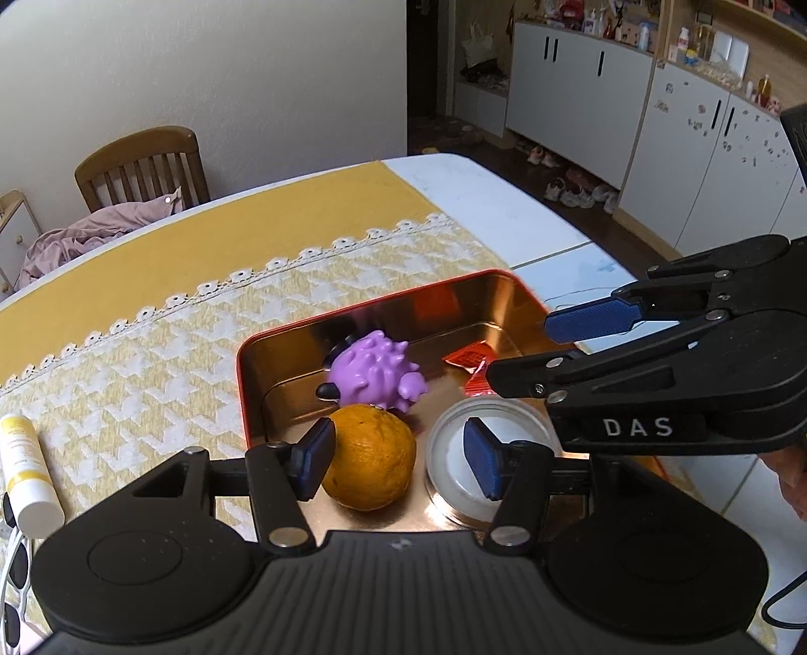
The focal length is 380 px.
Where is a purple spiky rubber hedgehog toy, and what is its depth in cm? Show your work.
Pixel: (376, 370)
Edge pixels: (330, 365), (420, 374)
Apparent size = √((420 - 330)² + (374 - 365)²) = 90 px
True size ≈ 5.1 cm
Depth = focal length · true size / apparent size = 380 · 5.1 / 90 = 21.5 cm
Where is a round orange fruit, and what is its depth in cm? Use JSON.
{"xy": [370, 456], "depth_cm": 16.4}
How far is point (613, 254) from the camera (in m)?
1.552
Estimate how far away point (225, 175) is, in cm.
98.1
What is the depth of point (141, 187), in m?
0.815
